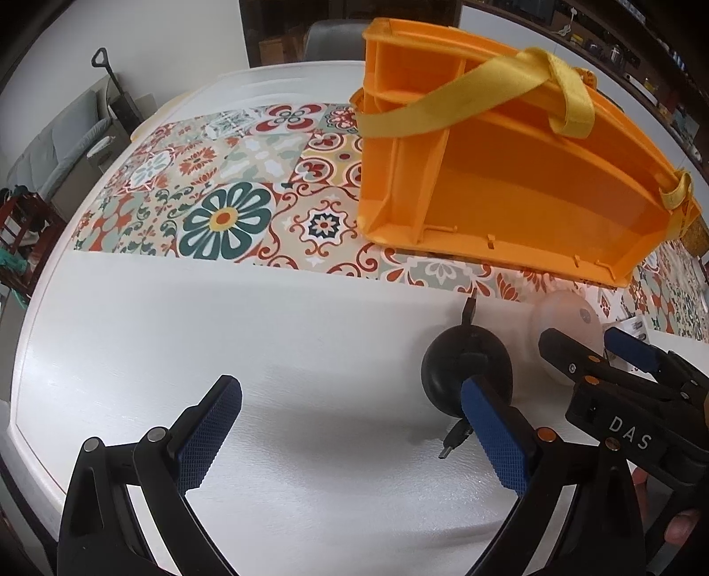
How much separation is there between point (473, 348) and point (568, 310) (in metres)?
0.083

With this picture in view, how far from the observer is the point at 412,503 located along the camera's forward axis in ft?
0.405

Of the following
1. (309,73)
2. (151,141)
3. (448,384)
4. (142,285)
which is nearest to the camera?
(448,384)

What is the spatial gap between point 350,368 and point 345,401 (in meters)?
0.020

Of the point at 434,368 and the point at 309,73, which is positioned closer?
the point at 434,368

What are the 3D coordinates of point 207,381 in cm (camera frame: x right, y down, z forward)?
(-9.4, 5.2, 15.5)

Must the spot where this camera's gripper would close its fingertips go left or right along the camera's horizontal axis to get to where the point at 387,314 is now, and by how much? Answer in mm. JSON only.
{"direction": "right", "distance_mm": 24}

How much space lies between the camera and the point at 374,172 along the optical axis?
0.170m

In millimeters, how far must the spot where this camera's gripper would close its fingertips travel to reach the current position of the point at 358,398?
31

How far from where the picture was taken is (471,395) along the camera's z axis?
0.098 metres

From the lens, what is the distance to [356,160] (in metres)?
0.249

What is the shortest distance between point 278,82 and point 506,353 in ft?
1.853

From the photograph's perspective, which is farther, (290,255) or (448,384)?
(290,255)

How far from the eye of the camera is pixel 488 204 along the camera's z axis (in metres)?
0.154

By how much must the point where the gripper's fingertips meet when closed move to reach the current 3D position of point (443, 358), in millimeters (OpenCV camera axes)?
(50, -4, 9)

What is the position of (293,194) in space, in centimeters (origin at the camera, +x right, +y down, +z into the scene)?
(-5.2, -9.6, 22.7)

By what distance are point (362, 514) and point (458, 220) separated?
198 mm

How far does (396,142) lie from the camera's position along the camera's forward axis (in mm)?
128

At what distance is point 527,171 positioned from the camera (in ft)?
0.397

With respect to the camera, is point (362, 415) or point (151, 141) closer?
point (362, 415)

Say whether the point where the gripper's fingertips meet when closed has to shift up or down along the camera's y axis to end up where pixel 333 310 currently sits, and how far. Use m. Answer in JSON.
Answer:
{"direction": "up", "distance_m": 0.029}

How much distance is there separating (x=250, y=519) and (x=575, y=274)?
30.3 cm

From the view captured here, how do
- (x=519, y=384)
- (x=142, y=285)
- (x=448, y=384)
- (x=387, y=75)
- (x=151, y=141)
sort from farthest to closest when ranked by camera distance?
(x=151, y=141), (x=142, y=285), (x=519, y=384), (x=448, y=384), (x=387, y=75)

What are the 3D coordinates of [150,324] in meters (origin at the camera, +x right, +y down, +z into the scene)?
(-0.157, 0.018, 0.171)

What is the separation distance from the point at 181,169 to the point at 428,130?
300 mm

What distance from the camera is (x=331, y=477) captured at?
0.432ft

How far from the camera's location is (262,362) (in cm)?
16.1
